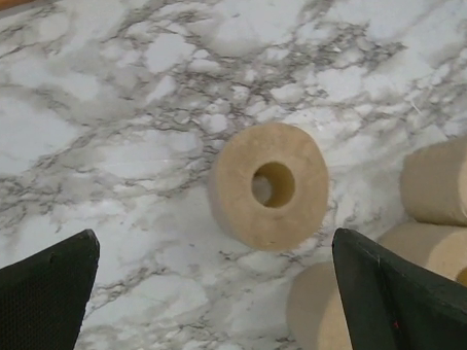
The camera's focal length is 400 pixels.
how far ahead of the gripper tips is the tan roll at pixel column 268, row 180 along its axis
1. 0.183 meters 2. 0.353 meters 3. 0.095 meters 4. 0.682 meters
1
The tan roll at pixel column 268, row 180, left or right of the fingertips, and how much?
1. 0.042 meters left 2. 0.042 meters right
2
